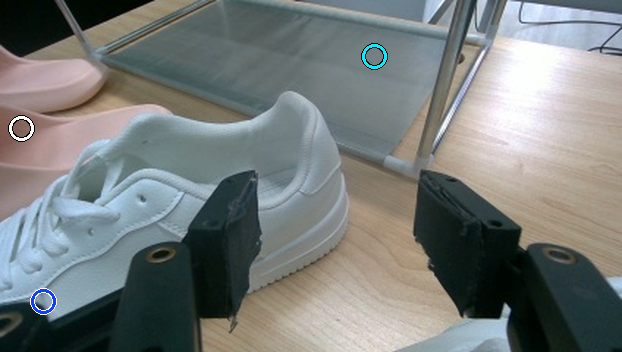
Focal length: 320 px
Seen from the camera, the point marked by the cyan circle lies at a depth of 40.1 cm.
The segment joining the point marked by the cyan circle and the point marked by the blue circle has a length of 38.7 cm.
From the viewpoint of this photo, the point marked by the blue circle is 15.4 cm away.
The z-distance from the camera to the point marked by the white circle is 28.9 cm.
